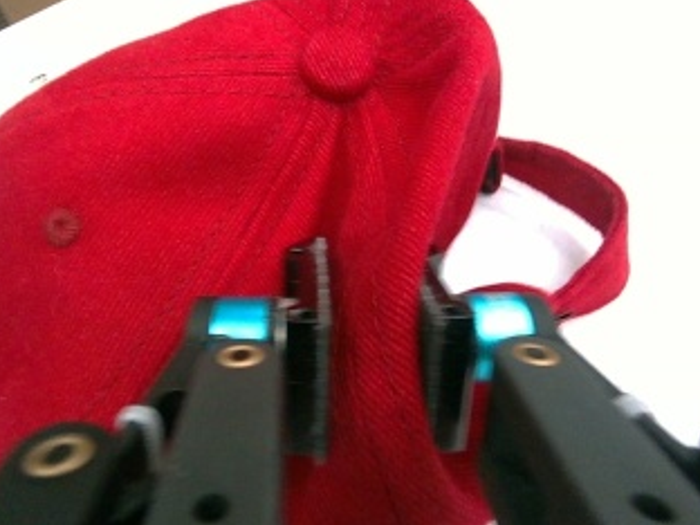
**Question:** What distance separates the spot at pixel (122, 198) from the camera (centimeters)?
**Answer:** 12.2 centimeters

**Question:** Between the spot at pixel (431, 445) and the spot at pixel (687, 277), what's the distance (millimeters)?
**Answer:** 125 millimeters

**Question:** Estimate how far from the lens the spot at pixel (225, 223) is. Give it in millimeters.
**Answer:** 120 millimeters

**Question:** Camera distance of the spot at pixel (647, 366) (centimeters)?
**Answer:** 14.5 centimeters

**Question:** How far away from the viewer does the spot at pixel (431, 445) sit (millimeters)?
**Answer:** 81 millimeters

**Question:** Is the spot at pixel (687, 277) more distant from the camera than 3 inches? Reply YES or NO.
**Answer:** YES

